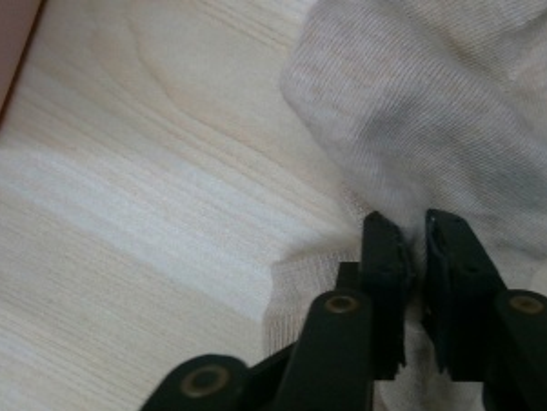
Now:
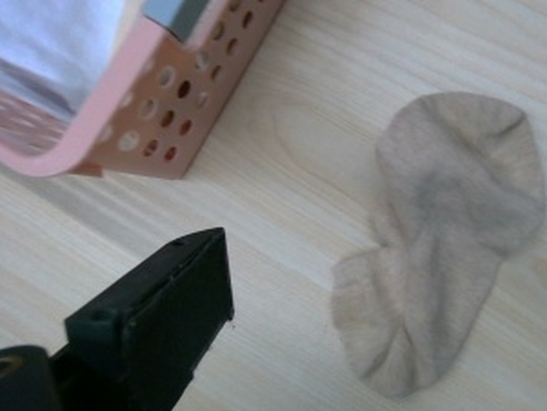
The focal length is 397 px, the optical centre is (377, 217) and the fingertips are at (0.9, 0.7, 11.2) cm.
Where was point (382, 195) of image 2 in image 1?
[328, 156]
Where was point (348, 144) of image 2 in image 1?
[266, 67]
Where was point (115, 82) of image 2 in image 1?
out of view
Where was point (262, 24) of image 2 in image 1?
out of view
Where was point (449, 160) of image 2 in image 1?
[431, 93]
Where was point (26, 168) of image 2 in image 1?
out of view
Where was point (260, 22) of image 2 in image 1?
out of view
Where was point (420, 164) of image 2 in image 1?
[371, 109]
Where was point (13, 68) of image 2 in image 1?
out of view
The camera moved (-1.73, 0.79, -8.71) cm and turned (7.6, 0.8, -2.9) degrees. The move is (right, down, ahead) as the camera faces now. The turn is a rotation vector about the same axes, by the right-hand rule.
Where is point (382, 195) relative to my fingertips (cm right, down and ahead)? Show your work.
In image 1: (328, 156)
Lens distortion: small
Without the rotation = (328, 156) rotated by (-7.6, -0.8, 2.9) degrees = (325, 207)
Disparity in x = 325 - 382 = -57 px
Pixels from centre = 325 - 377 = -52 px
Depth = (focal length * move right - pixels from centre * move ahead) / disparity = (397 * (-1.73) - (-52) * (-8.71)) / (-57) = (-686.81 - 452.92) / (-57) = -1139.73 / (-57) = 20.0 cm
Right of the camera = (x - centre x) * depth / focal length = (382 - 377) * 20.0 / 397 = 0.3 cm
Down from the camera = (y - centre y) * depth / focal length = (195 - 217) * 20.0 / 397 = -1.1 cm
Offset = (right, down, depth) - fingertips = (0.3, -1.1, 20.0) - (0.9, 0.7, 11.2) = (-0.6, -1.8, 8.8) cm
Would closing now pinch that exact spot? no
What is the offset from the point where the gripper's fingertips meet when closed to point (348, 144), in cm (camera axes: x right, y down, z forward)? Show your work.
In image 1: (266, 67)
Lens distortion: small
Without the rotation = (266, 67) rotated by (-7.6, -0.8, 2.9) degrees = (271, 119)
Disparity in x = 271 - 348 = -77 px
Pixels from centre = 271 - 377 = -106 px
Depth = (focal length * move right - pixels from centre * move ahead) / disparity = (397 * (-1.73) - (-106) * (-8.71)) / (-77) = (-686.81 - 923.26) / (-77) = -1610.07 / (-77) = 20.9 cm
Right of the camera = (x - centre x) * depth / focal length = (348 - 377) * 20.9 / 397 = -1.5 cm
Down from the camera = (y - centre y) * depth / focal length = (144 - 217) * 20.9 / 397 = -3.8 cm
Offset = (right, down, depth) - fingertips = (-1.5, -3.8, 20.9) - (0.9, 0.7, 11.2) = (-2.4, -4.5, 9.7) cm
Would closing now pinch that exact spot? no
